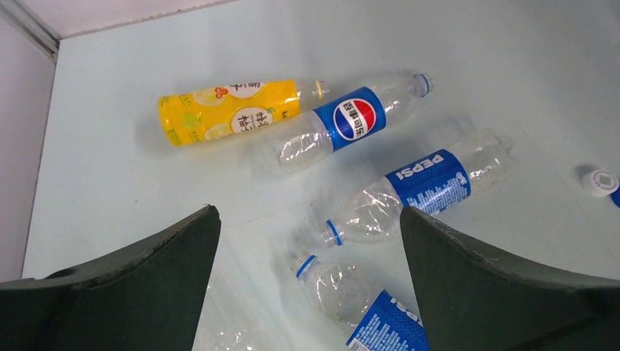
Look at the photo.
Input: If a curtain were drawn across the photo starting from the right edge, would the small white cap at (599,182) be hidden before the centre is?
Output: yes
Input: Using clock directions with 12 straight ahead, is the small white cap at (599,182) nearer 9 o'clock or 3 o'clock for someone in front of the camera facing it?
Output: 9 o'clock
